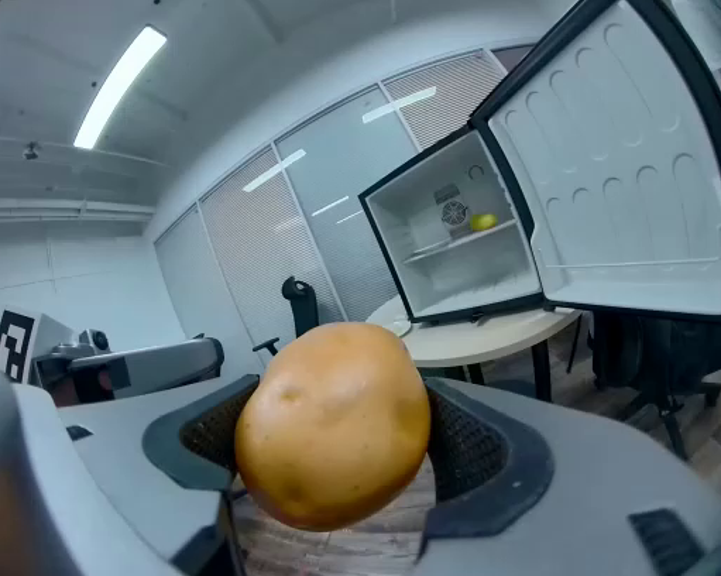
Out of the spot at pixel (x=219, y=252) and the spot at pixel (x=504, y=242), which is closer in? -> spot at pixel (x=504, y=242)
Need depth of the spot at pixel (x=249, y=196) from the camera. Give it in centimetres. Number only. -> 176
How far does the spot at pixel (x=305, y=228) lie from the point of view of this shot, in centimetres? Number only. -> 172
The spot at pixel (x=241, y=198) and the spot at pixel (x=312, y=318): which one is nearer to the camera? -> spot at pixel (x=312, y=318)
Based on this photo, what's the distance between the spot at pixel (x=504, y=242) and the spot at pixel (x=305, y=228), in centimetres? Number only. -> 149
